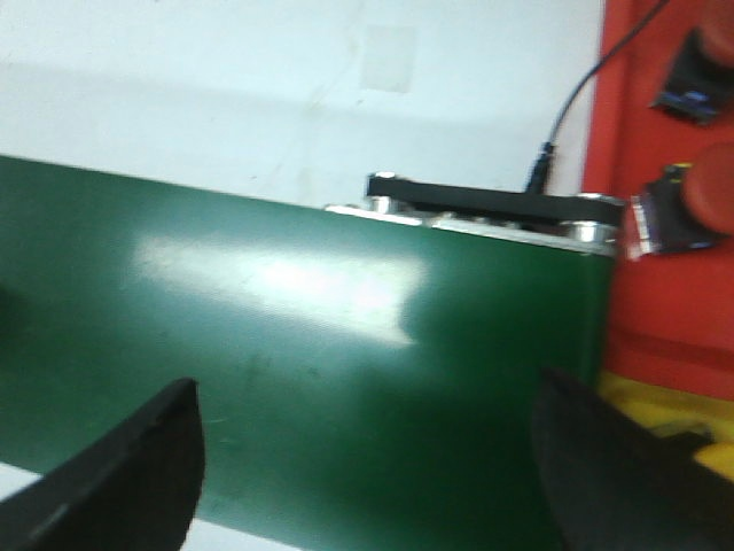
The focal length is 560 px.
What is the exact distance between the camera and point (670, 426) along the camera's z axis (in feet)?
0.90

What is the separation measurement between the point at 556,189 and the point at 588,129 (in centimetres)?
3.8

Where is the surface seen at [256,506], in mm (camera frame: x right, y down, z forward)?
(-46, 105, 245)

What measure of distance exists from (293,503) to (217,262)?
0.11 meters

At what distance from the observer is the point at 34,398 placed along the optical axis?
0.26 m

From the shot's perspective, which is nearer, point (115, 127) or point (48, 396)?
point (48, 396)

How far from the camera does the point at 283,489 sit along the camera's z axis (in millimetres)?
244

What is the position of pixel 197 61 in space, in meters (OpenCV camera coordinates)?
(-0.102, -0.123, 0.350)

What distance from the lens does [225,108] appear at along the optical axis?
344 millimetres

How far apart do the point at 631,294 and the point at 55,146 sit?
348 millimetres

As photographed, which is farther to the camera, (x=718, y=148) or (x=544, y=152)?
(x=544, y=152)

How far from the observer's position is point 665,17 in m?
0.31

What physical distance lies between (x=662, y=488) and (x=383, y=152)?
0.27 meters

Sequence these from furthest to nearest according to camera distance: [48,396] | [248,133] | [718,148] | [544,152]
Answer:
1. [248,133]
2. [544,152]
3. [48,396]
4. [718,148]

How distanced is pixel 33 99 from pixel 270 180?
0.17m

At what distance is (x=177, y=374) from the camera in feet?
0.84

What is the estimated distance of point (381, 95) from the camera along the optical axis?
1.088ft

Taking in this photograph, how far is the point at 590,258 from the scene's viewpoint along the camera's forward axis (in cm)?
23.7

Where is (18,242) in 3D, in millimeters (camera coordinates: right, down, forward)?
(-165, -9, 272)

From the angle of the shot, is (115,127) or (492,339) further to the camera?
(115,127)

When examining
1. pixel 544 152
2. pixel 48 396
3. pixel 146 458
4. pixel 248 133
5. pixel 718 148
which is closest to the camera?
pixel 146 458

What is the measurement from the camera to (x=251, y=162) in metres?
0.34
